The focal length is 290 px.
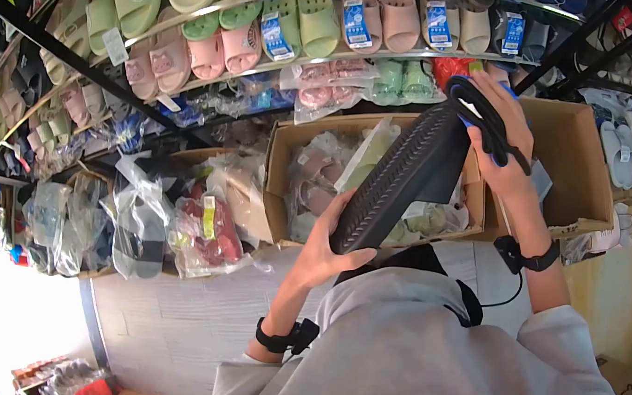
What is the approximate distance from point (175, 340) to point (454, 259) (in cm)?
192.6

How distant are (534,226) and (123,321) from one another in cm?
246.8

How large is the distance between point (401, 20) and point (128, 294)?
2.28m

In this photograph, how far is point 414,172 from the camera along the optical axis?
1.022 ft

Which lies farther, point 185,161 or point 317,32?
point 185,161

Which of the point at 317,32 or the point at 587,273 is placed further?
the point at 587,273

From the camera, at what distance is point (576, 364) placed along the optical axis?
0.609 ft

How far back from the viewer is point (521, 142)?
251 millimetres

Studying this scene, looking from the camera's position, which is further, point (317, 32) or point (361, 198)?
point (317, 32)

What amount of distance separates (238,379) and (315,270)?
190mm

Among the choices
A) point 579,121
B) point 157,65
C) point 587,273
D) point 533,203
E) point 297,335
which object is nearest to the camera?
point 533,203

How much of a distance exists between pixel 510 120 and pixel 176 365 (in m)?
2.16

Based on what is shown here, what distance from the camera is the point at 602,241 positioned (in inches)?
30.28

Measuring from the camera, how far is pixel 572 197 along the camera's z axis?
2.890 ft

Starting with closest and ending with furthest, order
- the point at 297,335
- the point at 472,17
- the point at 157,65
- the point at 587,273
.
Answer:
the point at 297,335, the point at 472,17, the point at 157,65, the point at 587,273

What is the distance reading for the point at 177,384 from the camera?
1.51m

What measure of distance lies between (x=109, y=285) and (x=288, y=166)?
1.82m

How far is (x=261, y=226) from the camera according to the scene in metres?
0.99

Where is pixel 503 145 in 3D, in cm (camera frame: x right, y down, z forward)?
(19.3, -5.7, 24.8)

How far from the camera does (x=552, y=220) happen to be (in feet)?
3.44

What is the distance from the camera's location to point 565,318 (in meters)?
0.28

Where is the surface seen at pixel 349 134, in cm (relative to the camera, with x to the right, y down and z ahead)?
(12.3, -23.4, 104.4)

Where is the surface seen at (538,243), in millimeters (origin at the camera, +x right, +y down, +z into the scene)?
(302, 62, 299)
